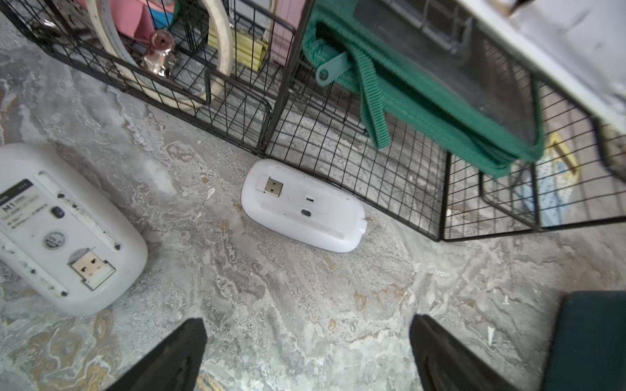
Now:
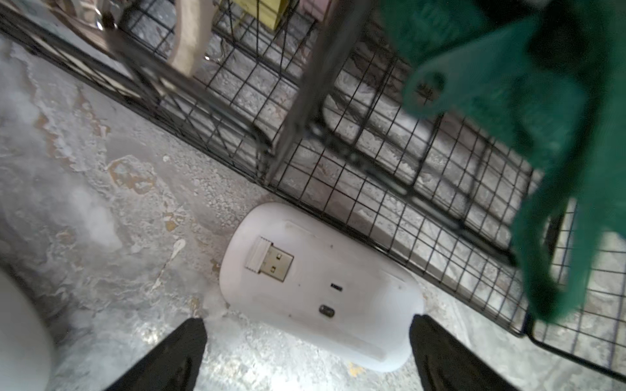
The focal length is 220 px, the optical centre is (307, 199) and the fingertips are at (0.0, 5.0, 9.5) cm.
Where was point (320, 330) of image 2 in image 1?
[303, 222]
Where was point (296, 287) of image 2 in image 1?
[286, 199]
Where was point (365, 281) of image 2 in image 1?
[326, 196]
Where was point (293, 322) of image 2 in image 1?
[287, 218]
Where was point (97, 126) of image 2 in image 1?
[157, 125]
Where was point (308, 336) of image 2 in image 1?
[296, 226]
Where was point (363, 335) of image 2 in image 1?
[329, 225]
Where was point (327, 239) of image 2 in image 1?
[301, 174]
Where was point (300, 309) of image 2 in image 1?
[290, 211]
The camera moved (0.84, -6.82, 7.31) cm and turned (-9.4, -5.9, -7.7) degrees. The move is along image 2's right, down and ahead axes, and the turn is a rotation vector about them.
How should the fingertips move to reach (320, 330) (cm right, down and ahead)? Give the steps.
Same point in image 1: (303, 222)
Lens distortion: small
Without the rotation = (303, 222) rotated by (9.4, 5.9, 7.7) degrees = (325, 187)
Shift in y = 187 - 330 = -143 px
Pixels from centre = 187 - 199 = -12 px
Depth = (focal length * move down - pixels from centre * move ahead) / shift = (220 * (-6.82) - (-12) * 7.31) / (-143) = (-1500.4 - (-87.72)) / (-143) = -1412.68 / (-143) = 9.9 cm
Right of the camera: about 0.6 cm
Down from the camera: about 5.5 cm
From the fingertips = (right, down, depth) - fingertips = (0.6, 5.5, 9.9) - (0.0, 5.0, 9.5) = (0.6, 0.5, 0.4) cm
Between the fingers? yes
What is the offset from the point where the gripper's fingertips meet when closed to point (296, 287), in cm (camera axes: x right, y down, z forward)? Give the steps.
Same point in image 1: (286, 199)
Lens distortion: small
Without the rotation = (286, 199) rotated by (9.4, 5.9, 7.7) degrees = (311, 161)
Shift in y = 161 - 287 = -126 px
Pixels from centre = 161 - 199 = -38 px
Depth = (focal length * move down - pixels from centre * move ahead) / shift = (220 * (-6.82) - (-38) * 7.31) / (-126) = (-1500.4 - (-277.78)) / (-126) = -1222.62 / (-126) = 9.7 cm
Right of the camera: about -0.5 cm
Down from the camera: about 3.6 cm
From the fingertips = (right, down, depth) - fingertips = (-0.5, 3.6, 9.7) - (0.0, 5.0, 9.5) = (-0.5, -1.4, 0.2) cm
Between the fingers? maybe
